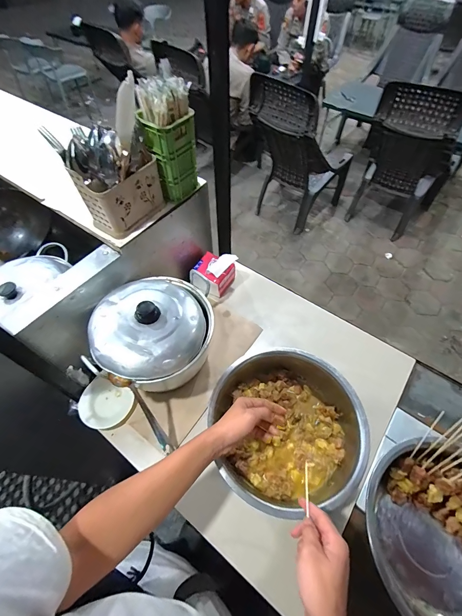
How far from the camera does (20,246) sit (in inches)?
47.32

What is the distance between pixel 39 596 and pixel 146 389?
412 mm

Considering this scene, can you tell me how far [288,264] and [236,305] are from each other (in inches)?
59.99

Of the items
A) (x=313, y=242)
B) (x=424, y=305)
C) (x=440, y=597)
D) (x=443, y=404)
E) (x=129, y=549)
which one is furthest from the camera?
(x=313, y=242)

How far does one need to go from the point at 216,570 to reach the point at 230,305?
0.868m

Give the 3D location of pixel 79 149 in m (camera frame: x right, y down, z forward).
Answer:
(-0.267, -0.278, 0.502)

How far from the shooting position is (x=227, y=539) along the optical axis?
20.97 inches

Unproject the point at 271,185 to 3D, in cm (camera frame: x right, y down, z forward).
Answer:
(37.5, -112.8, 263.2)

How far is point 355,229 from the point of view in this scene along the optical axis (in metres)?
2.341

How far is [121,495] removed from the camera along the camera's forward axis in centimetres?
37.3

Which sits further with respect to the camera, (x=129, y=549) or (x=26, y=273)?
(x=26, y=273)

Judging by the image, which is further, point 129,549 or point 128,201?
point 128,201

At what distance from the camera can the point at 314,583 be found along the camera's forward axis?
13.19 inches

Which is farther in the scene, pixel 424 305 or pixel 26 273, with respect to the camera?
pixel 424 305

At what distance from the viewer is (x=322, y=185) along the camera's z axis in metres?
2.143

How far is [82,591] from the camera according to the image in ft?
1.071

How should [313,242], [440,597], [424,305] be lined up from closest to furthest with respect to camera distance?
[440,597], [424,305], [313,242]

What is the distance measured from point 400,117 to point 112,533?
2139 millimetres

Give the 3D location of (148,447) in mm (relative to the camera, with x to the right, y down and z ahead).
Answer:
(-185, 313, 641)

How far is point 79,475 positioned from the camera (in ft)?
2.658

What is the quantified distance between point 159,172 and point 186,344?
14.83 inches

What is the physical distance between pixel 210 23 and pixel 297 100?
1.353 metres

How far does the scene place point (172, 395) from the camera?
2.211 feet
